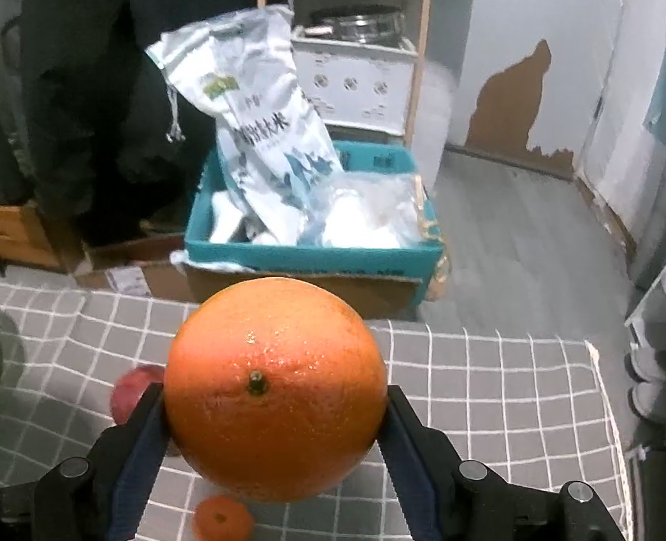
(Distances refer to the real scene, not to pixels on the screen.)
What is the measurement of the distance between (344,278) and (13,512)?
50.2 cm

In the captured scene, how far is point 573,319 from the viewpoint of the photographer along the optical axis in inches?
38.55

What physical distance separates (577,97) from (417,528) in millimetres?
1825

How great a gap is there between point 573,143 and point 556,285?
33.35 inches

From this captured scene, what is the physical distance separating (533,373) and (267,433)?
370 mm

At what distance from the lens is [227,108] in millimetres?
470

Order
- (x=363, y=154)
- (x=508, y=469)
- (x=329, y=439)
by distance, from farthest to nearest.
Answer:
(x=363, y=154)
(x=508, y=469)
(x=329, y=439)

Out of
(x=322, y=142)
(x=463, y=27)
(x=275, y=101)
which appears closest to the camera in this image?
(x=275, y=101)

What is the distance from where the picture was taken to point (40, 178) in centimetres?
49.2

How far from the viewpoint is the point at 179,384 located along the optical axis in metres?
0.091

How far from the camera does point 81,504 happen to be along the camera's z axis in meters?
0.054

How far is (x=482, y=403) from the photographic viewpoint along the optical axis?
1.153ft

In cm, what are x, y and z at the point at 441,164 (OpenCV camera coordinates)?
(44.2, -42.2, 150.3)

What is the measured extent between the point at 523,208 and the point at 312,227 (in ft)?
3.651

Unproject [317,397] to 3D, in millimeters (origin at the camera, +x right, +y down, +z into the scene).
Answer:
(-3, 29, 88)

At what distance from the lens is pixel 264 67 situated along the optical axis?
0.528 m

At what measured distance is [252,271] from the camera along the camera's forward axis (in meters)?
0.518

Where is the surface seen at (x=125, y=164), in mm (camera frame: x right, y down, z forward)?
(-365, -196, 617)

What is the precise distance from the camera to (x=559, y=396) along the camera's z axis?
347 mm

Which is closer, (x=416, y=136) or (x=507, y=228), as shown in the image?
(x=416, y=136)

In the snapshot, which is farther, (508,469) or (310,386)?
(508,469)

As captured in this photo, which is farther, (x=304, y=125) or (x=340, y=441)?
(x=304, y=125)

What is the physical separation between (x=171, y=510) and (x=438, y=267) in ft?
1.464
